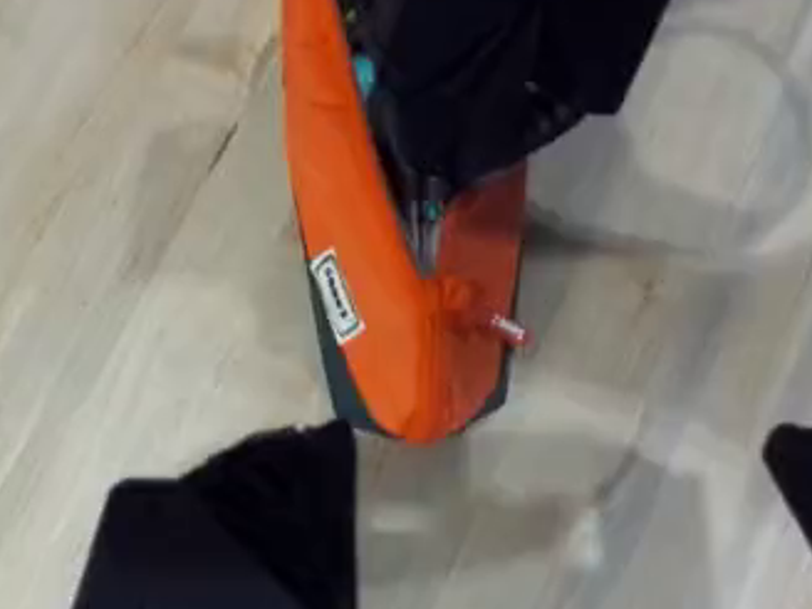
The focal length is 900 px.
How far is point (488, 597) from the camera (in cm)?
39.4
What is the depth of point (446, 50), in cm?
27.6
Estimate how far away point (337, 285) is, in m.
0.363
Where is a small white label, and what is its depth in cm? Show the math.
Location: (347, 323)
Opposite edges: (319, 255), (352, 338)
Size in the image = sqrt((352 - 319)^2 + (338 - 255)^2) = 89 px
Real size ≈ 3.7 cm
Distance = focal length * real size / size in the image = 900 * 3.7 / 89 = 37.4 cm
